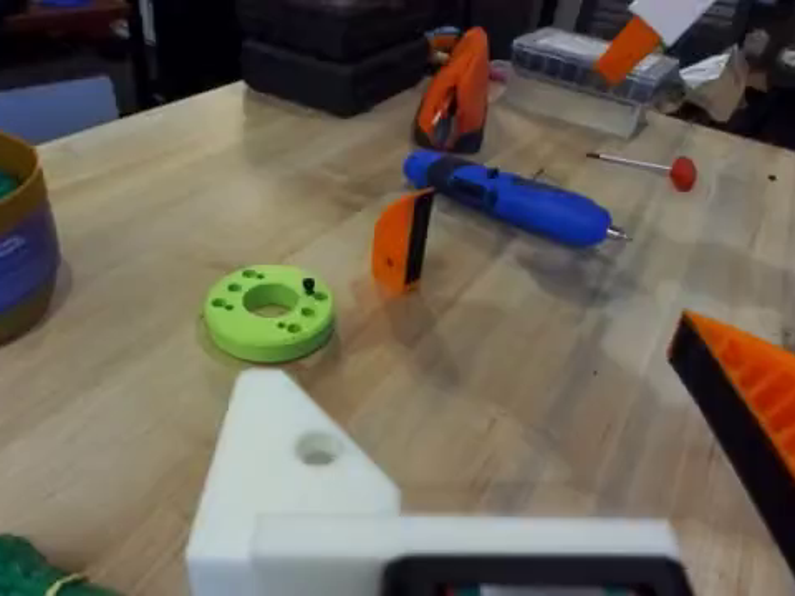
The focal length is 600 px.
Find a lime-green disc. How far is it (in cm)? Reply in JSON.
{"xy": [270, 300], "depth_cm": 43.9}
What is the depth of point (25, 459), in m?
0.321
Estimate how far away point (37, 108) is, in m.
1.387
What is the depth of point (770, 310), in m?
0.512
